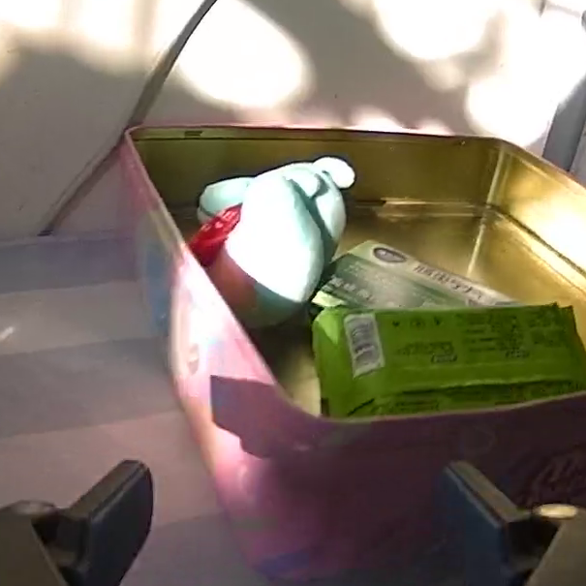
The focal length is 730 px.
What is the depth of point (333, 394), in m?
0.303
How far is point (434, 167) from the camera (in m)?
0.540
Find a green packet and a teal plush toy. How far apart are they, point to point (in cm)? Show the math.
Green packet: at (473, 355), depth ≈ 29.8 cm
Teal plush toy: at (268, 268), depth ≈ 33.1 cm
Offset across the image ≈ 9.5 cm
Depth offset = 33.1 − 29.8 = 3.3 cm
Total distance = √(offset across the image² + depth offset²) = √(9.5² + 3.3²) = 10.1 cm
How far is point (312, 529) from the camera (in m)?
0.226
